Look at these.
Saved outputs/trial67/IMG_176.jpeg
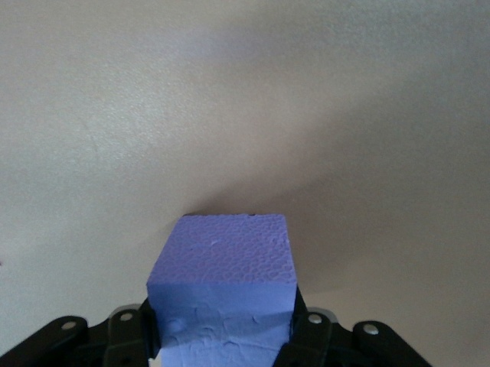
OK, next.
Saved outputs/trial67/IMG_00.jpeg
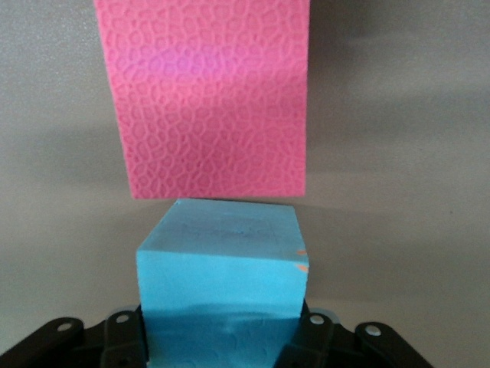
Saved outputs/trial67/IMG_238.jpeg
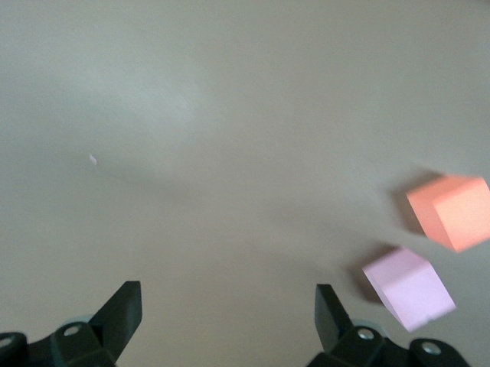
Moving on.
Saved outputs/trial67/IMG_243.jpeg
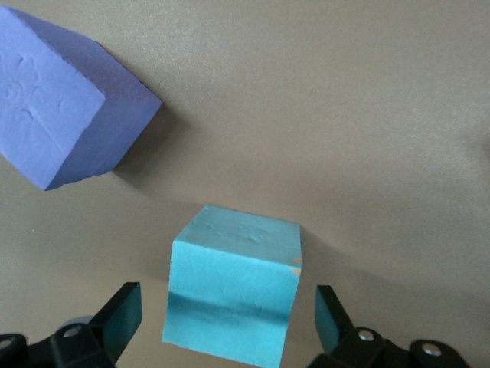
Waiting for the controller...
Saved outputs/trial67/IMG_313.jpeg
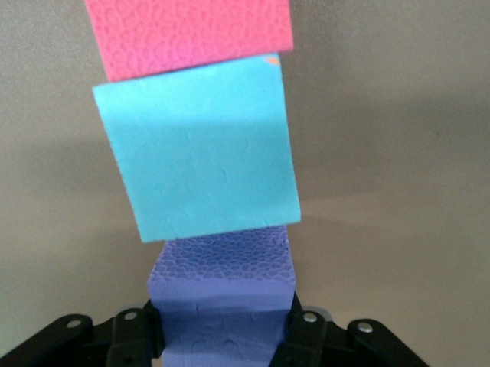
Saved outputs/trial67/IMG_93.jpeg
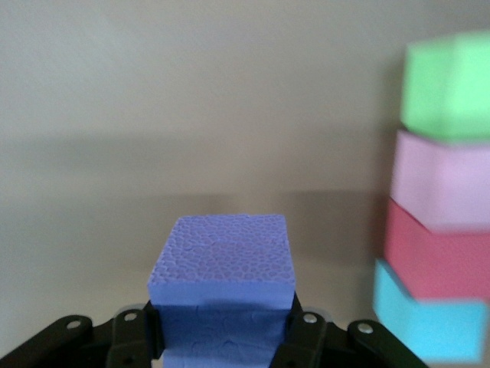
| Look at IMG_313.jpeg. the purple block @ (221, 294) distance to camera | 12cm |
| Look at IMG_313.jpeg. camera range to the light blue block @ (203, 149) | 10cm |
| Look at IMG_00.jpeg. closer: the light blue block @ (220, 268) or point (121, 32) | Point (121, 32) |
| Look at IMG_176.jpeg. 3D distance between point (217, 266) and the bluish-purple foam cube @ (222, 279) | 1cm |
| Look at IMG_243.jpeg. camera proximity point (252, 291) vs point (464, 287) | Point (252, 291) |
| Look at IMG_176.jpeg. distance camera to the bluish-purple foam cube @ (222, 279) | 12cm |
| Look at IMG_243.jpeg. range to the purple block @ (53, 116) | 13cm |
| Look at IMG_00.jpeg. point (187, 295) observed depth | 11cm |
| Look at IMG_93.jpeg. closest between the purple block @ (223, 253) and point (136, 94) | The purple block @ (223, 253) |
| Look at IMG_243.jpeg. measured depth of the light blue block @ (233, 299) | 14cm |
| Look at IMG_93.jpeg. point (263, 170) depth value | 26cm |
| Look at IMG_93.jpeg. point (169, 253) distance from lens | 14cm |
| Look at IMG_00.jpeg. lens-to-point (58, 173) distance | 16cm |
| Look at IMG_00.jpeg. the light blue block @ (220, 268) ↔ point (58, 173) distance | 12cm |
